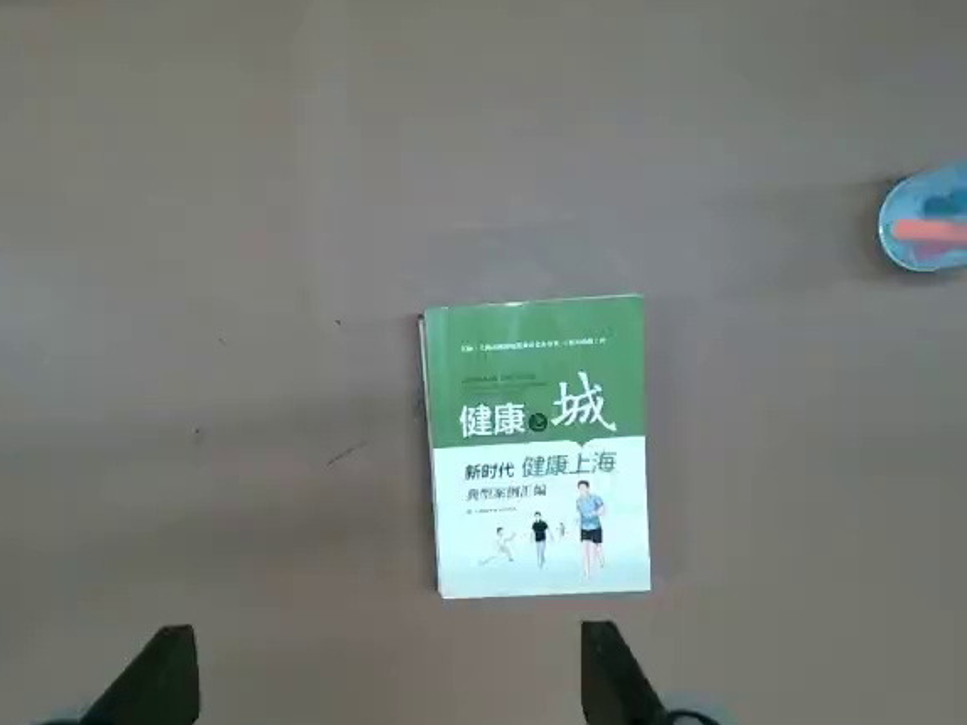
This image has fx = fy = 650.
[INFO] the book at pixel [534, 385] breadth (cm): 17.3
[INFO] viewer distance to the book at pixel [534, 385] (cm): 52.4
